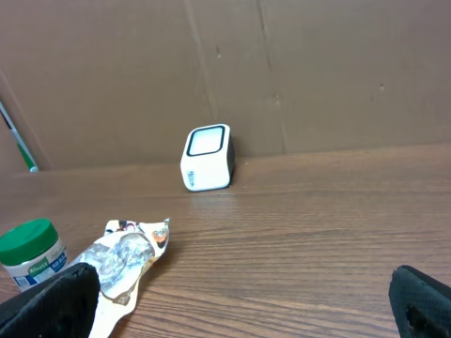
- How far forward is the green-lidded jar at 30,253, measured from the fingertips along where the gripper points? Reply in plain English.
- 218 mm.
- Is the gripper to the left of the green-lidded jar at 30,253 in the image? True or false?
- false
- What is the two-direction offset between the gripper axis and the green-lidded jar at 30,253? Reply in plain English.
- It's 265 mm to the left and 176 mm down in the gripper's frame.
